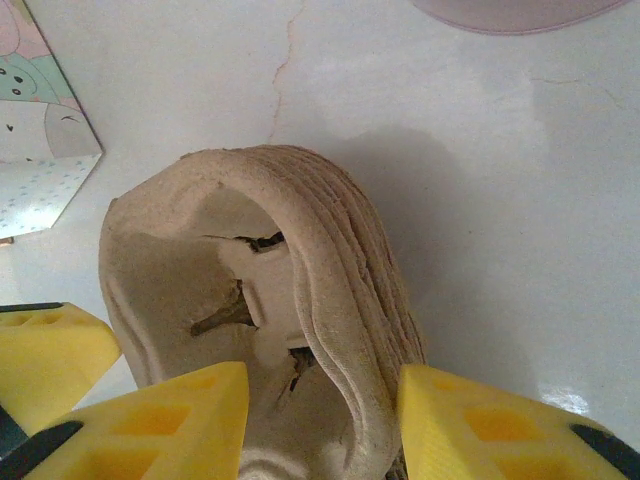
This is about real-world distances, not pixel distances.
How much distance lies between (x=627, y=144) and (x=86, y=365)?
0.657ft

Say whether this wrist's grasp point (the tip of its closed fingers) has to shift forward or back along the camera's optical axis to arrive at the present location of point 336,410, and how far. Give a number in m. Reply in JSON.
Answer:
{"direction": "forward", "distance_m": 0.026}

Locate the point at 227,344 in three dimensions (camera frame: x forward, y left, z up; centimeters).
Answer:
(15.5, 3.6, -4.1)

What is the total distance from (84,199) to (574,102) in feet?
0.922

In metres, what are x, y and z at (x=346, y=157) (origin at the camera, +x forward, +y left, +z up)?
(0.155, -0.011, 0.033)

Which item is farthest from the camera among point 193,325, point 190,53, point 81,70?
point 81,70

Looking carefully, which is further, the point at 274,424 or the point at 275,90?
the point at 275,90

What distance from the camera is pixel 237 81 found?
0.173m

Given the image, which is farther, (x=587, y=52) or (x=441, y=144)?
(x=441, y=144)

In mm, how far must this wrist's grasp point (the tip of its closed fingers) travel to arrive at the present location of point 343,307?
19

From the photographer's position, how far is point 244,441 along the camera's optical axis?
122 mm

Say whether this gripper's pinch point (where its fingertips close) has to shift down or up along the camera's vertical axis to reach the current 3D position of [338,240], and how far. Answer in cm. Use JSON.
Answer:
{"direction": "up", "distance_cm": 3.4}

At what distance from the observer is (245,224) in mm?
135

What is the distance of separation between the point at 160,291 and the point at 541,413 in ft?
0.413

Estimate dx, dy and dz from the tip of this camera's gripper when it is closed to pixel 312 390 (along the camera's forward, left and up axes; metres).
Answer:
(0.036, 0.003, -0.016)

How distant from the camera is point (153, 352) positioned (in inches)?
5.57

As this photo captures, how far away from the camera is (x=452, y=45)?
0.124m

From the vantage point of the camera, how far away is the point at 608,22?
104 mm

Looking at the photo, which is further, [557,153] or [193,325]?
[193,325]

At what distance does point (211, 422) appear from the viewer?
0.216 feet

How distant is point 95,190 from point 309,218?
0.735ft

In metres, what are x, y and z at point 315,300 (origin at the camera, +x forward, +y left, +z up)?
(0.090, 0.001, -0.014)

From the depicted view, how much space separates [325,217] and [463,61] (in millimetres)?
75

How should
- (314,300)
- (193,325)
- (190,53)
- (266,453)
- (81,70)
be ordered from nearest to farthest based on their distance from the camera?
(314,300)
(266,453)
(193,325)
(190,53)
(81,70)

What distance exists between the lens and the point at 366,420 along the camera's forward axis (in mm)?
93

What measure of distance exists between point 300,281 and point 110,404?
44mm

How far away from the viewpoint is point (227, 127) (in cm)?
18.3
